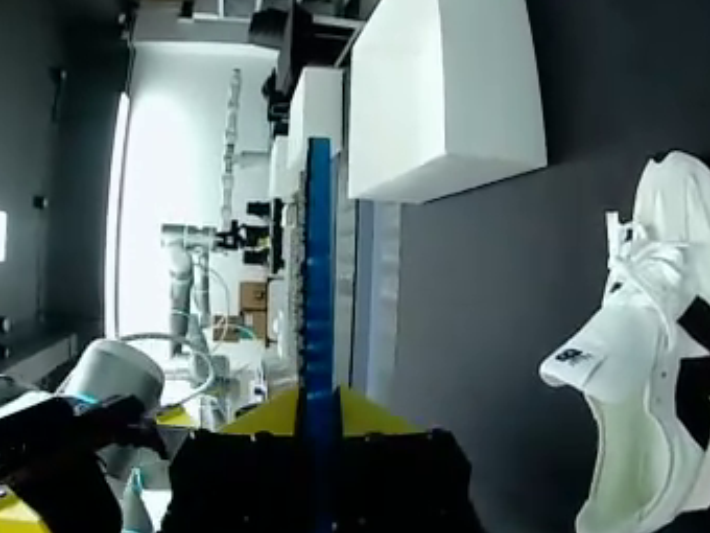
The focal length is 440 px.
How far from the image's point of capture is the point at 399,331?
914 mm

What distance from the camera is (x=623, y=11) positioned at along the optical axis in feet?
1.052

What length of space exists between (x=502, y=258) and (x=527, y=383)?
0.558ft

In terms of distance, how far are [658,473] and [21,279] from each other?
15.681 feet

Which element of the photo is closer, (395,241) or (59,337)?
(395,241)

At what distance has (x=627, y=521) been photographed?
0.225 meters

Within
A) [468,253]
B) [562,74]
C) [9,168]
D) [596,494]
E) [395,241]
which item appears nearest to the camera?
[596,494]

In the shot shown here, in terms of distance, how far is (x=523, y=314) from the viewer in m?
0.518

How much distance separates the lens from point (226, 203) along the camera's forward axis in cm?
391.6

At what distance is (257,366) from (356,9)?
12.667 feet

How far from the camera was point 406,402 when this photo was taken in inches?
34.12

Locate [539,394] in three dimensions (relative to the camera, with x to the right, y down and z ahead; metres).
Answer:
(0.220, 0.154, 0.475)

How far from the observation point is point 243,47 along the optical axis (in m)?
4.416

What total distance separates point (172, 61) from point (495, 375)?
510.4cm

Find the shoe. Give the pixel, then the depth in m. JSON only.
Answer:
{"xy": [667, 343], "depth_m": 0.222}

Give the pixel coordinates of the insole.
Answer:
[316, 281]

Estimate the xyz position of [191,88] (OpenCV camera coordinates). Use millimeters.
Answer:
(-1844, -1996, 4421)

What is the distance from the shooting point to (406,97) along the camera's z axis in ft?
1.700

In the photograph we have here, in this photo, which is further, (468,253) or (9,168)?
(9,168)
